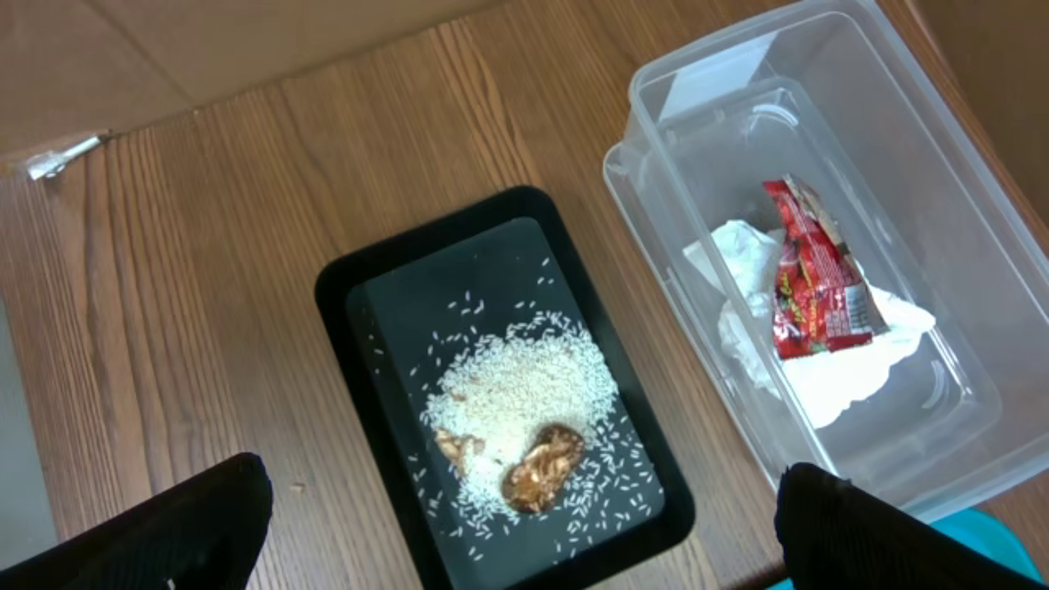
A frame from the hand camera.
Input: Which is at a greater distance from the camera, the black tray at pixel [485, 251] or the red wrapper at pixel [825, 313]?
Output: black tray
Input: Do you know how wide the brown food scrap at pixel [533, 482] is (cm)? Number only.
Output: 3.4
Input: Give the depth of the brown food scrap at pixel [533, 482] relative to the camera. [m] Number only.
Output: 0.380
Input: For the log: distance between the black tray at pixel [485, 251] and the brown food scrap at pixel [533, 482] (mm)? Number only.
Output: 178
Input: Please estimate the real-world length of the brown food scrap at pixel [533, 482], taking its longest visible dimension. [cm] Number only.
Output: 7.0
